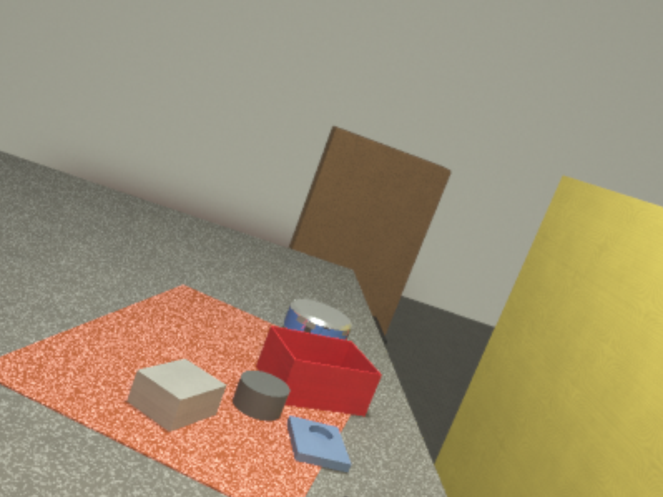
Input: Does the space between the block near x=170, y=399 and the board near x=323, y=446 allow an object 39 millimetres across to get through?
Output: Yes.
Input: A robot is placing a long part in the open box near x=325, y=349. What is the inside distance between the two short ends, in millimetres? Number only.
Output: 98
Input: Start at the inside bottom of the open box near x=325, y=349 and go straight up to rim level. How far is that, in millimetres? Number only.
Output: 47
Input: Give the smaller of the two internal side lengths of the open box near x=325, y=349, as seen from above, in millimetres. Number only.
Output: 75
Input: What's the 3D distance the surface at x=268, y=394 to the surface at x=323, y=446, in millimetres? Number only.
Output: 67
